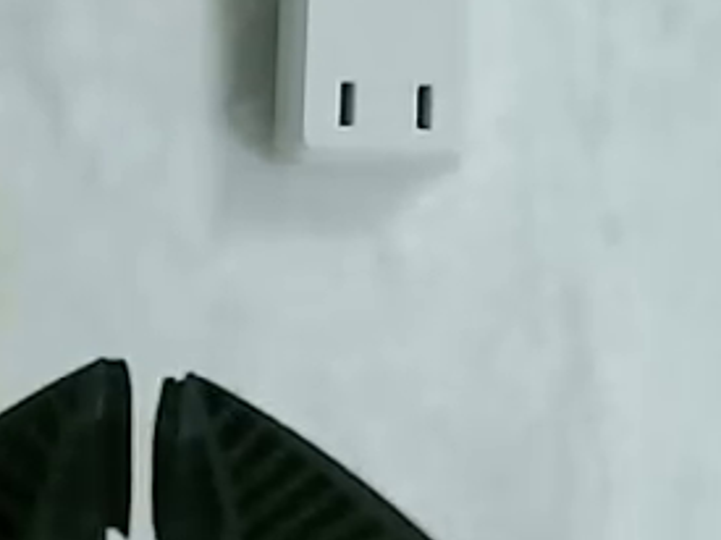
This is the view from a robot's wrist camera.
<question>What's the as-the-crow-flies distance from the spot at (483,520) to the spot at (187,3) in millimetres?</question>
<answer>~101 mm.</answer>
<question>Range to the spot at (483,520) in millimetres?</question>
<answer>~207 mm.</answer>
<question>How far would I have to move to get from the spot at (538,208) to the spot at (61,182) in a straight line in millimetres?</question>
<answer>~82 mm.</answer>
